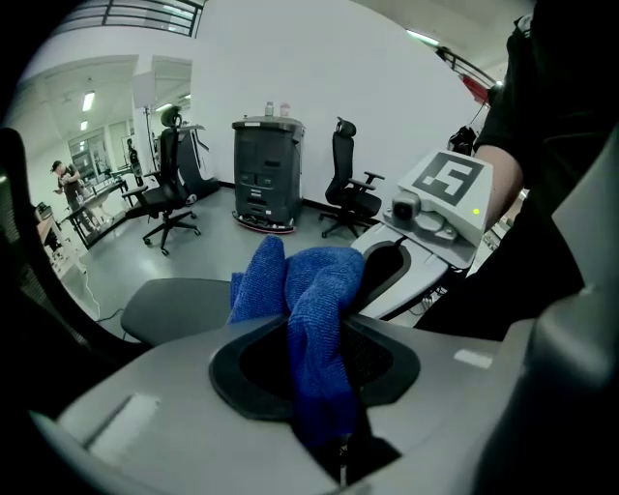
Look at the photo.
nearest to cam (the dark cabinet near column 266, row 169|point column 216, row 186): dark cabinet near column 266, row 169
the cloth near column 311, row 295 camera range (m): 0.08
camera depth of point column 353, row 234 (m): 1.72
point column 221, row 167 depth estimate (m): 1.96
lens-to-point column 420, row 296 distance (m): 0.10
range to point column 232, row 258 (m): 1.20
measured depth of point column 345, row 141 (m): 1.24
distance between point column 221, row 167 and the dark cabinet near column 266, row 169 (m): 1.49
